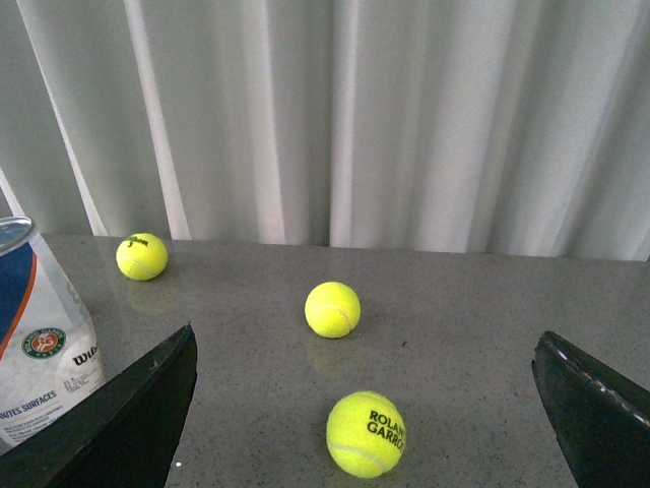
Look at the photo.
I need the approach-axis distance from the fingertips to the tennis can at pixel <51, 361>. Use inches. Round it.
approximately 5 inches

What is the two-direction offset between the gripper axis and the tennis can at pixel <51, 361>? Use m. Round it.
left 0.20 metres, down 0.13 metres

